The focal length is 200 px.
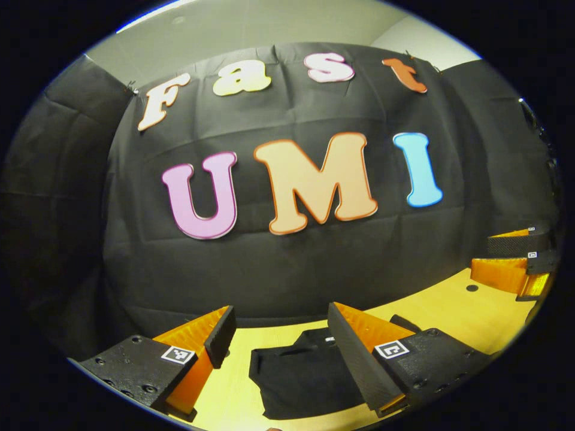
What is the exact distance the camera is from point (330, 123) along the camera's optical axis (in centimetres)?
52.4

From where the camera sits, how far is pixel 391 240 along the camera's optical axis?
0.516 metres

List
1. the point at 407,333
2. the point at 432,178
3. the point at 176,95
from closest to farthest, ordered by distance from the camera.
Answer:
the point at 407,333 → the point at 432,178 → the point at 176,95

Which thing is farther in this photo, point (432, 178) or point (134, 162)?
point (134, 162)

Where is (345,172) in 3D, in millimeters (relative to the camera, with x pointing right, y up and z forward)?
(169, 141, 522)

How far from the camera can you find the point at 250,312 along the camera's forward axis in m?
0.557

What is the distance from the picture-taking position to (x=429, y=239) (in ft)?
1.654

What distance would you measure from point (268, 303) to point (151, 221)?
0.539m

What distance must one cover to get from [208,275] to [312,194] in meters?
0.446

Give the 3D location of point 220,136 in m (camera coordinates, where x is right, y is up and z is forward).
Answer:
(-0.219, 0.302, 0.554)

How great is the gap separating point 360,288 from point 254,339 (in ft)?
1.173

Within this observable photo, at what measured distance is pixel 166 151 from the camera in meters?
0.581

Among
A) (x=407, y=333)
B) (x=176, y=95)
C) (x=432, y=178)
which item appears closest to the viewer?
(x=407, y=333)

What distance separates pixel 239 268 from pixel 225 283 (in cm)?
8.5

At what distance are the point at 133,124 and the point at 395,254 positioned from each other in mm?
1277

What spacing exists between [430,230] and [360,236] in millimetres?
268

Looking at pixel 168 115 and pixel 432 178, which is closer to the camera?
pixel 432 178

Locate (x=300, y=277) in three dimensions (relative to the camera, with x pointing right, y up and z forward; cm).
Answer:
(4.0, -21.1, 54.0)

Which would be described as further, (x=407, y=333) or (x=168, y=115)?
(x=168, y=115)

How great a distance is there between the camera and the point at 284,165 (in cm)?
52.9

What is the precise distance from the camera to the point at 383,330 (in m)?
0.084

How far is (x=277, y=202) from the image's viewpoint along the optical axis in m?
0.539

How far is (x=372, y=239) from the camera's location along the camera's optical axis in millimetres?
520
